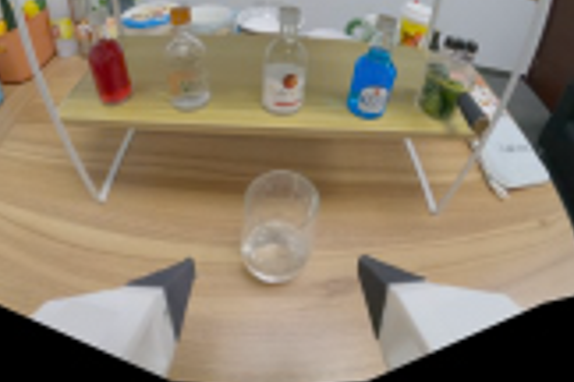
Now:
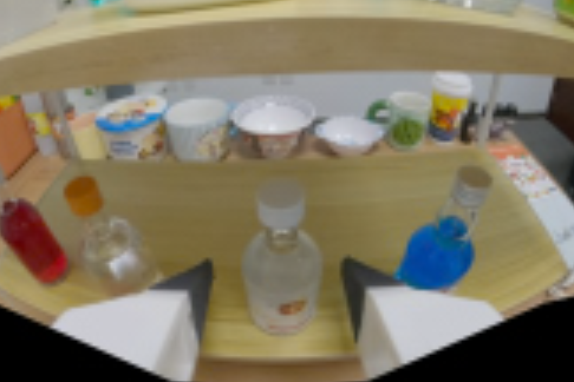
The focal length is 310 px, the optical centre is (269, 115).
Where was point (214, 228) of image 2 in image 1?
[235, 66]
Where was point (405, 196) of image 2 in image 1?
hidden
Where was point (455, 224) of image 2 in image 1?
[378, 43]
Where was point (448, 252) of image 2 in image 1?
[376, 61]
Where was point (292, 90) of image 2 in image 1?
hidden
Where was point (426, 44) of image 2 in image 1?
out of view
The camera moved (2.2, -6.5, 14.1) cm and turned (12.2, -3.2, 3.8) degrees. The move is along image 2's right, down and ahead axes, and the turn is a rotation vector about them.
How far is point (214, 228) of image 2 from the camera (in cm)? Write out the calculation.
Same point in image 1: (235, 66)
Lens distortion: too large to triangulate
Depth by eye ~ 22.6 cm
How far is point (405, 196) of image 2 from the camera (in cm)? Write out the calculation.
Same point in image 1: hidden, so can't triangulate
Depth by eye ~ 24.2 cm
